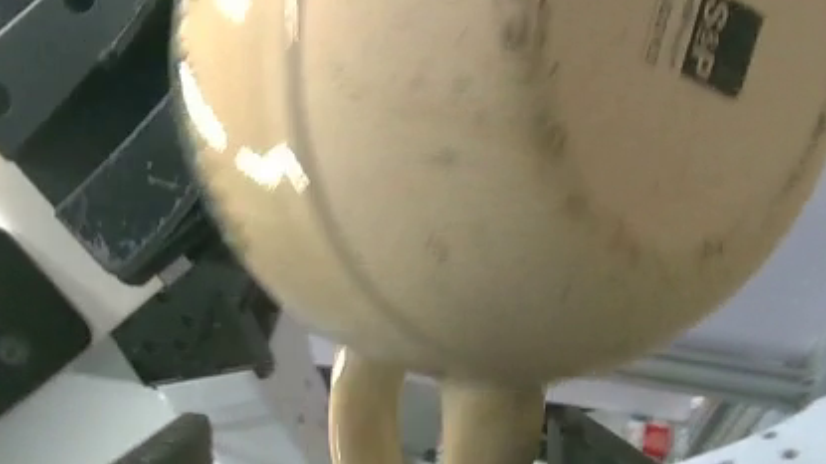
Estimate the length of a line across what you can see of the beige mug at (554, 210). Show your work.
True size: about 8.3 cm
Endpoints: (211, 210), (799, 210)
Apparent size = 799 - 211 = 588 px
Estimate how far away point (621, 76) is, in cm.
8.8
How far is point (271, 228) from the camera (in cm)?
10.6
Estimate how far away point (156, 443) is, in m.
0.122
